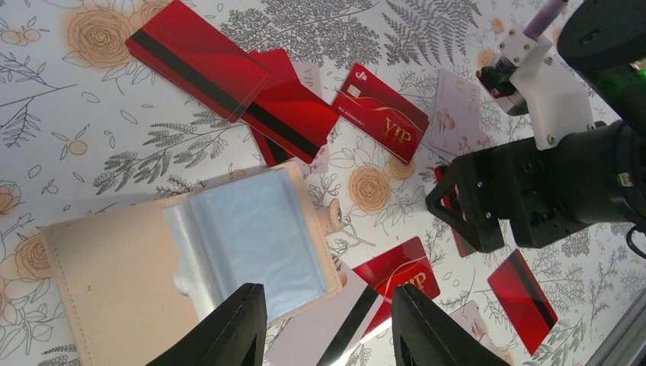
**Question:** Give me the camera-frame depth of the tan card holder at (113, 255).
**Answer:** 18.1 centimeters

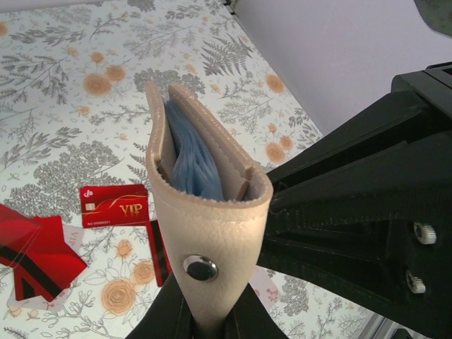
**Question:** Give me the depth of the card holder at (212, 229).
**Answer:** 5.1 centimeters

